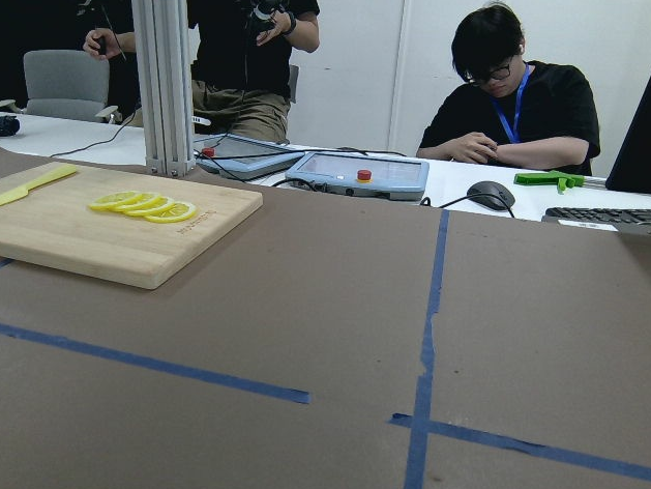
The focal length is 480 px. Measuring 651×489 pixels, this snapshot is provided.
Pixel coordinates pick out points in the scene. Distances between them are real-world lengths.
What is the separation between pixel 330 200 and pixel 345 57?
1.971 m

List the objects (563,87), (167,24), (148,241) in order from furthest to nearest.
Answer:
(563,87)
(167,24)
(148,241)

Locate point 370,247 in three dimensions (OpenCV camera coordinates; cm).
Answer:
(4.9, 0.3, 52.8)

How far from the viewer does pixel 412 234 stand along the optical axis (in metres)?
0.565

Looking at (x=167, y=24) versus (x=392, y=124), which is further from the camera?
(x=392, y=124)

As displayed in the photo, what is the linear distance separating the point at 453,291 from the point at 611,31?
227.1 centimetres

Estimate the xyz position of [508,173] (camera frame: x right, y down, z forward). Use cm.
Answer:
(46.4, -18.0, 121.3)

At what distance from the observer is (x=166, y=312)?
0.392m

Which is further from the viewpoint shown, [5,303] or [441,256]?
[441,256]

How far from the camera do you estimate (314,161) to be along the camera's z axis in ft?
3.642

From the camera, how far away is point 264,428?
287 mm

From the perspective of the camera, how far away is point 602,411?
31.3 cm

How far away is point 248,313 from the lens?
397 millimetres

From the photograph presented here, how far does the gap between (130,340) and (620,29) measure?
8.225ft

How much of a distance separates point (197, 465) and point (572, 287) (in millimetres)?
381

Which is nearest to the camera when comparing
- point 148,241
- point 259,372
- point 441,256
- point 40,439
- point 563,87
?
point 40,439

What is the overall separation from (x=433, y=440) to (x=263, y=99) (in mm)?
1536

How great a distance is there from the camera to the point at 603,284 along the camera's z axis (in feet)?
1.555

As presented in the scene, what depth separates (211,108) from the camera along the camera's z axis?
5.501ft

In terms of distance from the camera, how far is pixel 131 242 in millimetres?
462

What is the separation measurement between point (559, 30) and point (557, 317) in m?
2.213

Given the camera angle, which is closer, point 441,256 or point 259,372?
point 259,372

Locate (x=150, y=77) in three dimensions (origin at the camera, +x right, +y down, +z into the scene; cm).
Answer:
(-23.6, -22.6, 64.6)
